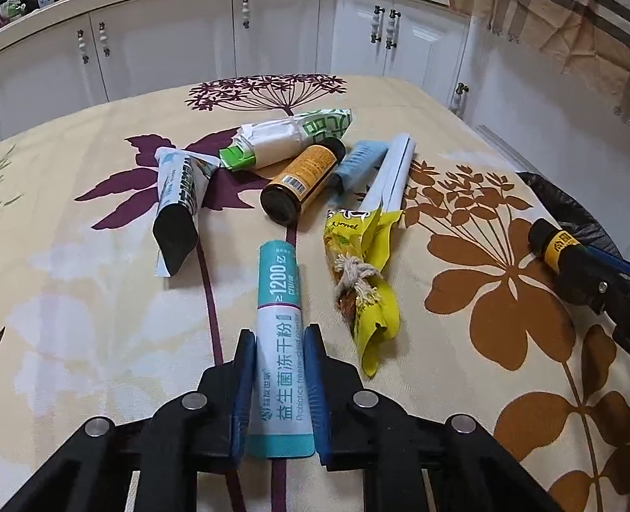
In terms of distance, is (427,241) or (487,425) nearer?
(487,425)

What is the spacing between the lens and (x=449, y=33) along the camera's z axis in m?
0.541

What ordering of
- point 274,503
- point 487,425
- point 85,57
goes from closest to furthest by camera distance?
point 274,503, point 487,425, point 85,57

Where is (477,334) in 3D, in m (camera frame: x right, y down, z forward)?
(0.078, 0.036, 0.136)

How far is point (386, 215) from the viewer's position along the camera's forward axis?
0.158 m

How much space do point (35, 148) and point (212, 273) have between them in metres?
0.272

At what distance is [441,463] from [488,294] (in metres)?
0.110

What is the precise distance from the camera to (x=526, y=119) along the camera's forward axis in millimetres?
466

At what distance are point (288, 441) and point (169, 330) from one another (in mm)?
68

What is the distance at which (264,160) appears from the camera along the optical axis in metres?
0.188

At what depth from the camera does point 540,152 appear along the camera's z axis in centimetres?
46.4

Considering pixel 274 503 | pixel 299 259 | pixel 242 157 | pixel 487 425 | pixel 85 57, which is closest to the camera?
pixel 274 503

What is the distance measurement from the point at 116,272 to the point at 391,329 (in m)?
0.132

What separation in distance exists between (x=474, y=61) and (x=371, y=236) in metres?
0.622

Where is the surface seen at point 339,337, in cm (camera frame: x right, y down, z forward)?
(1.1, 3.4, 13.2)

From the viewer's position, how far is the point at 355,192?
0.631ft

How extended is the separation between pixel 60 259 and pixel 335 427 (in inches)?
6.63

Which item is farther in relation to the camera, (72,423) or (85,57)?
(85,57)

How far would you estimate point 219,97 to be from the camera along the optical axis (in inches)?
10.92

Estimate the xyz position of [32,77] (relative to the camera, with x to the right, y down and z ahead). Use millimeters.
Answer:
(-838, -562, 575)

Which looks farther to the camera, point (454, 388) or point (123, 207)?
point (123, 207)

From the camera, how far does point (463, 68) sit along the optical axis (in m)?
0.553

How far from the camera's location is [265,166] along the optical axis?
0.201m
